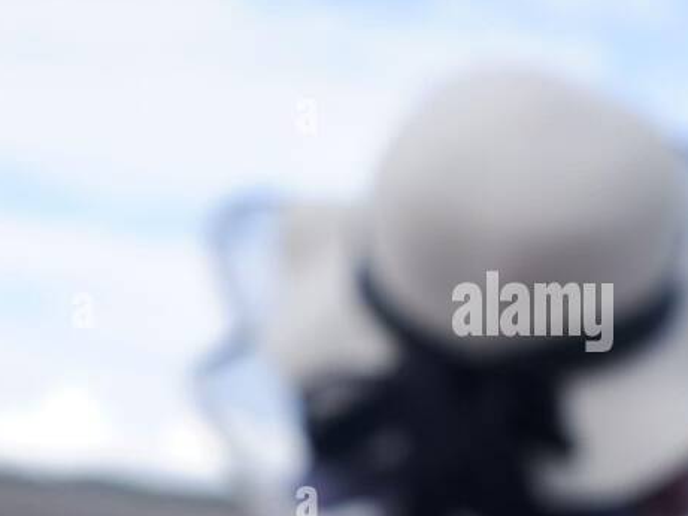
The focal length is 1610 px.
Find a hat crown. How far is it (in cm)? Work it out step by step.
Position in the image: (524, 196)
Edges: (372, 208), (687, 188)
Apparent size = √((687 − 372)² + (208 − 188)²) = 316 px
Physical size ≈ 18.0 cm
Depth = focal length × physical size / apparent size = 1610 × 18.0 / 316 = 91.7 cm
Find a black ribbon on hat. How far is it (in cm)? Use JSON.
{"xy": [472, 483], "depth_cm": 88.1}
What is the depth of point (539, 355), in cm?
92.3
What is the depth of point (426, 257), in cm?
91.9
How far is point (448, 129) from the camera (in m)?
0.91
